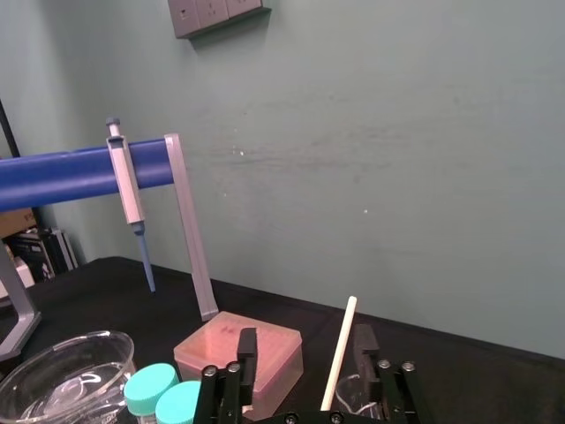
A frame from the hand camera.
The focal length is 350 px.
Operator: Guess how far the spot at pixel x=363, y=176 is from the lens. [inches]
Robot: 28.5
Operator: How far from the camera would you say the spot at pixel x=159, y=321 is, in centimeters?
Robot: 53.9
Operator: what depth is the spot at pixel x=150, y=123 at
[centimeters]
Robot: 103.3
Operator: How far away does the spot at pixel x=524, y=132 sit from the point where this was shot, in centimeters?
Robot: 55.2
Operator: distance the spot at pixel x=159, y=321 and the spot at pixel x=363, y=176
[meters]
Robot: 0.472
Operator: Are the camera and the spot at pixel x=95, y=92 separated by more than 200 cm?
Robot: no
